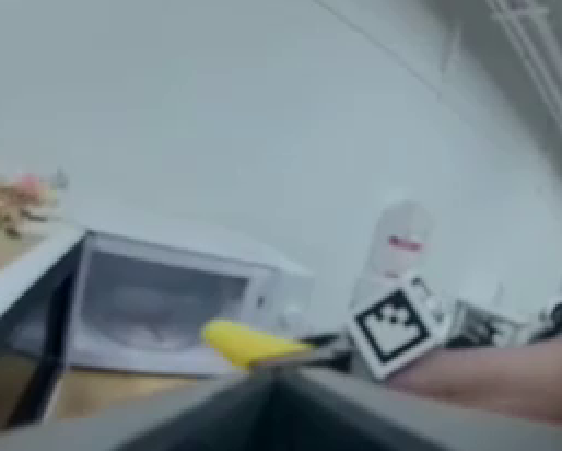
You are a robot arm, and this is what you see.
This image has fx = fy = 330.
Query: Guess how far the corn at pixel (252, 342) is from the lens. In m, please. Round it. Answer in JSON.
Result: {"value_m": 0.4}
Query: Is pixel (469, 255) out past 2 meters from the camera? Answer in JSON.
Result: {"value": true}
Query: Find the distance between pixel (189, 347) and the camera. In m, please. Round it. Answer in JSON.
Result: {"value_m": 0.6}
